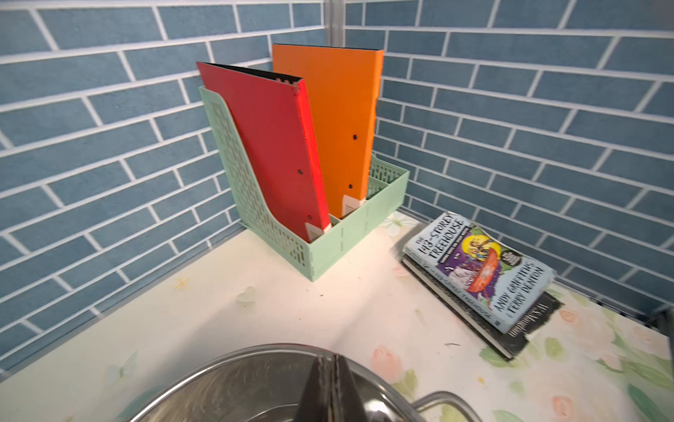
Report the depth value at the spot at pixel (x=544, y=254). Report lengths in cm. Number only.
47.9
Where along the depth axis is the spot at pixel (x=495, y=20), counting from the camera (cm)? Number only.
37.0
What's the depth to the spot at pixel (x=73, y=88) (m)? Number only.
0.299
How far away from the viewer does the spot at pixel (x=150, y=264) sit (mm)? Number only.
460
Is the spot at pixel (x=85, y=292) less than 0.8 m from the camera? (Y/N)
Y.
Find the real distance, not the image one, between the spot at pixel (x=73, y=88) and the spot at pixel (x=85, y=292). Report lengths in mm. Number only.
300
